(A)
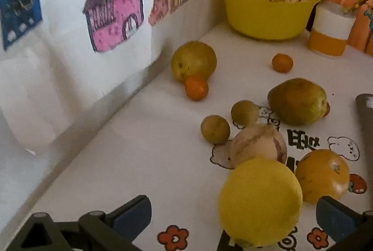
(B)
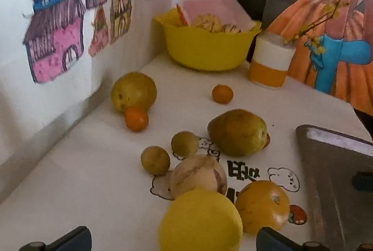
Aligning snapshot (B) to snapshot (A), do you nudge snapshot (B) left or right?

right

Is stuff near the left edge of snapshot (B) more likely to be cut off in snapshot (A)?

no

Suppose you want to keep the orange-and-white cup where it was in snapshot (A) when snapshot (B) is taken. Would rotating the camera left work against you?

no

